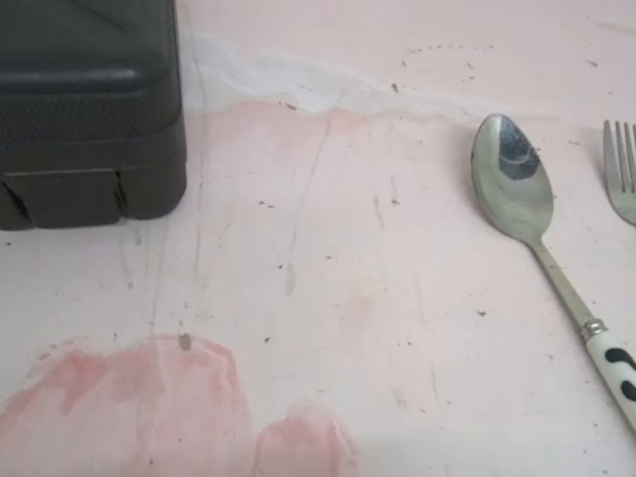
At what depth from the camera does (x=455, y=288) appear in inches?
7.94

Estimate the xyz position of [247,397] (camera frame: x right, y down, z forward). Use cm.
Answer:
(-2.3, 4.9, 16.5)

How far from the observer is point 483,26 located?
0.33 meters

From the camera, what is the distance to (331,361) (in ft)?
0.58

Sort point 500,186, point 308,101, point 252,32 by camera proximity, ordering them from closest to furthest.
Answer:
point 500,186, point 308,101, point 252,32

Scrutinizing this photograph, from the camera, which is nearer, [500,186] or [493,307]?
[493,307]

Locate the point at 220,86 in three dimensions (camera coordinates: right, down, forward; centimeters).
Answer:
(-4.7, -6.8, 26.5)

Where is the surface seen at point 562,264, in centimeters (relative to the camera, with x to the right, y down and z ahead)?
(10.2, 1.1, 21.5)

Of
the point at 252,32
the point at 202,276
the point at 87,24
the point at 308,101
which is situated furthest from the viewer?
the point at 252,32

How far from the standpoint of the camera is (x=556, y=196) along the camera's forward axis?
0.791ft

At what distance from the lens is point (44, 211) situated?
0.611 ft

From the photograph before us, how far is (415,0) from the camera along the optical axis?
339 millimetres

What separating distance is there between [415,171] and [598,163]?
0.10 meters

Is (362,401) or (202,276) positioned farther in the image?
(202,276)

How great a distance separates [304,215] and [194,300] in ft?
0.19

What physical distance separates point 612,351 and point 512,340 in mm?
34

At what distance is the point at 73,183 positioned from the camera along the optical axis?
17.9 cm

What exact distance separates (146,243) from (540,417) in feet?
0.50

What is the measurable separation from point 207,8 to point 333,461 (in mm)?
248

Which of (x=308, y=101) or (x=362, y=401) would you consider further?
(x=308, y=101)

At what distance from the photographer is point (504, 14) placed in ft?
1.11

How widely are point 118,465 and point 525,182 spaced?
185 millimetres

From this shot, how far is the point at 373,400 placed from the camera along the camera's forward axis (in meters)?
0.17
